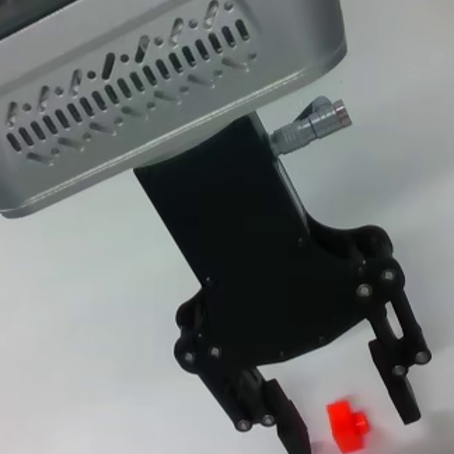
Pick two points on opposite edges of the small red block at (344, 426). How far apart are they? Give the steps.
True span ≈ 1.7 cm
Opposite edges: (331, 431), (368, 418)
Span in the image = sqrt((368 - 331)^2 + (431 - 418)^2) = 39 px
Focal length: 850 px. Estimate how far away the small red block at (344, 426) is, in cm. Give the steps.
Distance = focal length * true span / span in the image = 850 * 1.7 / 39 = 37.1 cm
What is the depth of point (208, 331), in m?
0.278
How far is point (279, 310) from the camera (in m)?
0.272
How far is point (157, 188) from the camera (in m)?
0.242
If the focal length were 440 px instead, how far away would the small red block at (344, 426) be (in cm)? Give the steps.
Distance = focal length * true span / span in the image = 440 * 1.7 / 39 = 19.2 cm
